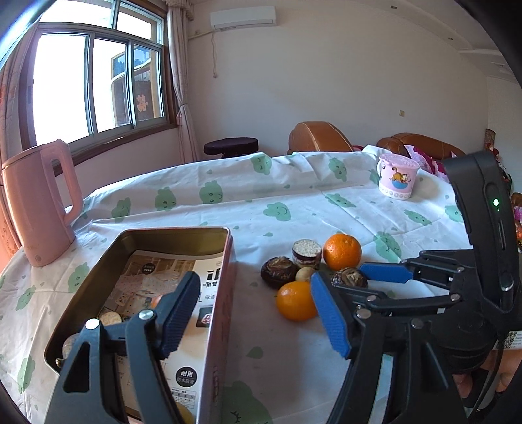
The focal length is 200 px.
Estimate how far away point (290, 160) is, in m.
0.421
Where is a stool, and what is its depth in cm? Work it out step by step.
Location: (232, 146)
Edges: (203, 150), (258, 144)
Apparent size = sqrt((258 - 203)**2 + (150 - 144)**2) = 55 px
Real size ~ 57.0 cm
Distance from the camera = focal length * real size / apparent size = 200 * 57.0 / 55 = 207.3 cm
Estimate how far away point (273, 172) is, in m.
0.395
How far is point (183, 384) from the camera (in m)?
0.109
